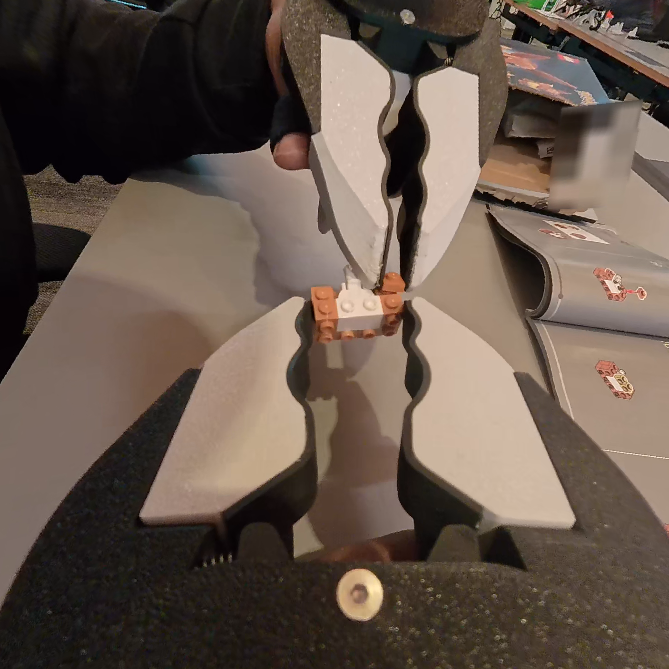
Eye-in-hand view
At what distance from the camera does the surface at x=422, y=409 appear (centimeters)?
around 8.2 centimeters
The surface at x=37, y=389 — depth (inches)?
around 7.5 inches
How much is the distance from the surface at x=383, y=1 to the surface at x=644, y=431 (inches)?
around 9.8 inches
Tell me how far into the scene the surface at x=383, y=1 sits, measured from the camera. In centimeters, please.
around 14.2 centimeters
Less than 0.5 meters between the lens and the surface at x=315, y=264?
yes
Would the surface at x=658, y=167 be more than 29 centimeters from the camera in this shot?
yes
